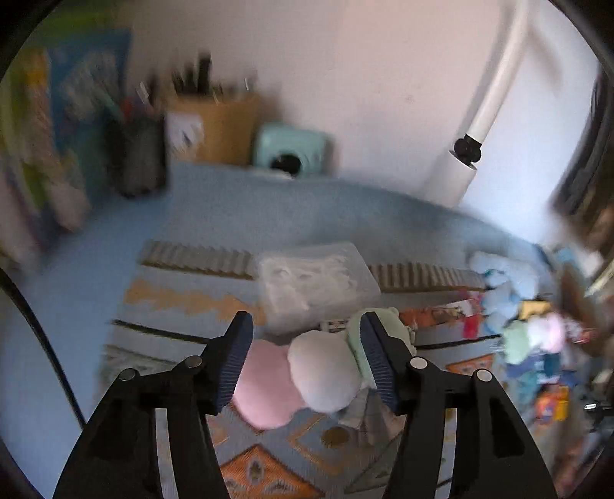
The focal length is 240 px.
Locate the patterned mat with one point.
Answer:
[268, 472]

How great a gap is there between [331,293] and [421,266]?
0.354ft

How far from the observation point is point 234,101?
16.5cm

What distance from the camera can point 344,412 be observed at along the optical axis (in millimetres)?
118

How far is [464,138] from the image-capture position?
0.188m

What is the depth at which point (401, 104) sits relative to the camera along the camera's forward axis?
226mm

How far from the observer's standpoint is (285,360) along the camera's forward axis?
0.383 ft

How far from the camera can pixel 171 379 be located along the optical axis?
6.3 cm

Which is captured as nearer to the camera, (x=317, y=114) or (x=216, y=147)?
(x=216, y=147)

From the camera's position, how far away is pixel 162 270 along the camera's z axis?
0.546ft

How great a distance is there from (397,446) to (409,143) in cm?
32.6

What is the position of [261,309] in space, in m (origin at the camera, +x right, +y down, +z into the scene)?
(-0.029, 0.037, 0.166)

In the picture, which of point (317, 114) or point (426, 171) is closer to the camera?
point (317, 114)

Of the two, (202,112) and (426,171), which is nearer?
(202,112)

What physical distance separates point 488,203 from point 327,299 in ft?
1.256

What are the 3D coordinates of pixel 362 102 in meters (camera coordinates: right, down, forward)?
(0.071, -0.183, 0.229)

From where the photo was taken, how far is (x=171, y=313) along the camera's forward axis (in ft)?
0.477

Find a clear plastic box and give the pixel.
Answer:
(318, 284)

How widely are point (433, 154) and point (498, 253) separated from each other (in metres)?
0.196
